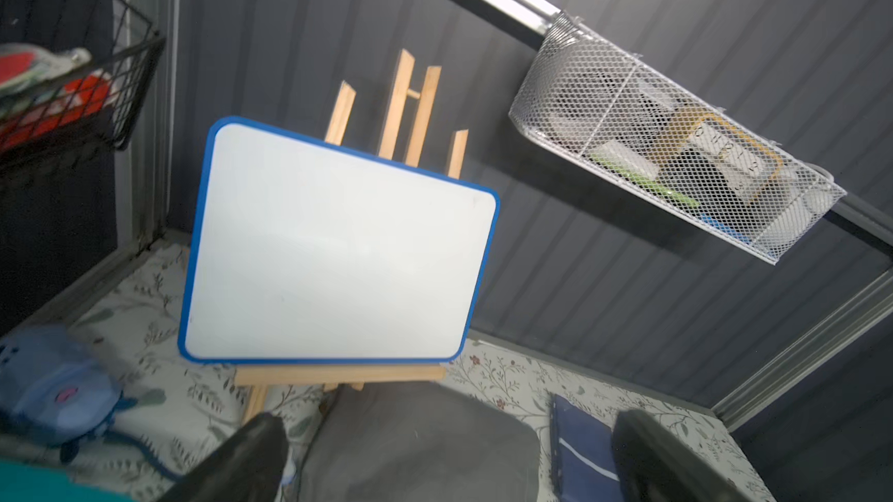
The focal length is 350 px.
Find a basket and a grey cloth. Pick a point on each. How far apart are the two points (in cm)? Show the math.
Basket: pixel (595, 106), depth ≈ 35.7 cm
Grey cloth: pixel (420, 462), depth ≈ 36.8 cm
Gap in the image plane ≈ 39.5 cm
Depth gap = 36.8 - 35.7 = 1.1 cm
Straight-line distance = √(gap in the image plane² + depth gap²) = √(39.5² + 1.1²) = 39.5 cm
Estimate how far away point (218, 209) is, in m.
0.30
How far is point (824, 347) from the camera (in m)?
0.68
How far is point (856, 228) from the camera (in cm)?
58.2
